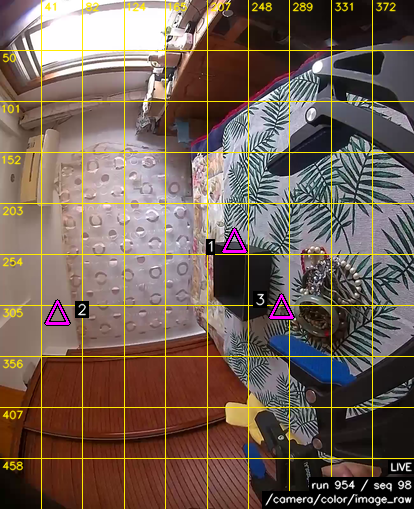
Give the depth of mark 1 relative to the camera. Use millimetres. Looks like 453 mm.
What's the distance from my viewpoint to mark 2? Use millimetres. Close to 1737 mm.
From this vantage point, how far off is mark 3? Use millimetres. I'd say 319 mm.
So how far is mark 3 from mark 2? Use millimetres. About 2539 mm apart.
